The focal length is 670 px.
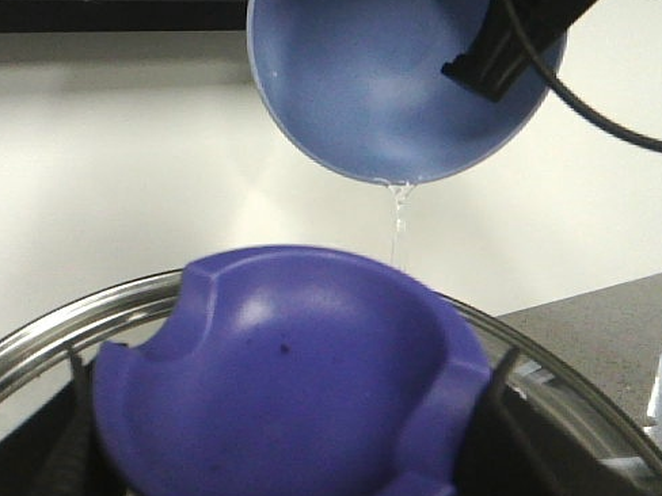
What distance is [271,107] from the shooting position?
299mm

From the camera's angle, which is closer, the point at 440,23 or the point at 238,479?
the point at 238,479

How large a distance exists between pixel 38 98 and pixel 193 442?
389 mm

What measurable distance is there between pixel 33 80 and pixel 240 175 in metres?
0.165

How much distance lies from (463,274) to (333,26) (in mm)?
396

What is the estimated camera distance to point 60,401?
96mm

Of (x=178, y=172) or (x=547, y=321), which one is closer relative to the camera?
(x=178, y=172)

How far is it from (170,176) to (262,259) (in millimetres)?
385

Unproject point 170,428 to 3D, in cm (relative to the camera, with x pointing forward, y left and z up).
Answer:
(10.1, 2.4, -2.7)

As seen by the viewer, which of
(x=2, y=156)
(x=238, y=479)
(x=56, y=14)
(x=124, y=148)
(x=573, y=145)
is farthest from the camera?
(x=573, y=145)

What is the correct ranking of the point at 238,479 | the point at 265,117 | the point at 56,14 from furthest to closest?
1. the point at 265,117
2. the point at 56,14
3. the point at 238,479

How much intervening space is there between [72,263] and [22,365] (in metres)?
0.312

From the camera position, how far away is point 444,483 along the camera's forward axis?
0.326 ft

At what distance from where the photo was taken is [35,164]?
44.0 centimetres

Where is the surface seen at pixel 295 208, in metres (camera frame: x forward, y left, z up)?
(0.552, 0.030, 0.033)

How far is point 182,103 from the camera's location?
476 mm

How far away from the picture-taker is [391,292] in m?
0.122

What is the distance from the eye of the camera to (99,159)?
0.460 m

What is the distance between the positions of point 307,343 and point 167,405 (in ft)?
0.088

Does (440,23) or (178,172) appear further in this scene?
(178,172)

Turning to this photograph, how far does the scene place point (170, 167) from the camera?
1.600 feet

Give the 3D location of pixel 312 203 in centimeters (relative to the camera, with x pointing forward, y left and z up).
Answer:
(56.0, 1.5, 3.7)

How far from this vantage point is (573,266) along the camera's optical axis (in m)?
0.748
